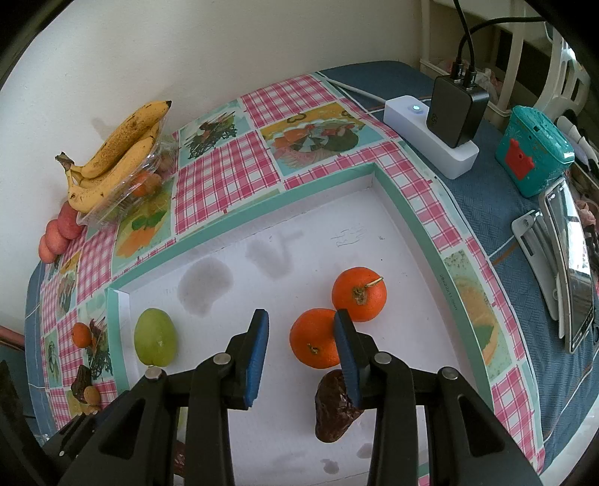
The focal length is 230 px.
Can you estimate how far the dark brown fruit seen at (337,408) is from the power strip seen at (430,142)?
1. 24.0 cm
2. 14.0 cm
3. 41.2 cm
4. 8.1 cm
1
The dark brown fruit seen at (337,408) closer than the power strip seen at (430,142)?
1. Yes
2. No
1
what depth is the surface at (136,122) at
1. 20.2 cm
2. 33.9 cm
1
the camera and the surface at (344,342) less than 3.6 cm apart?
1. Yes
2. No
2
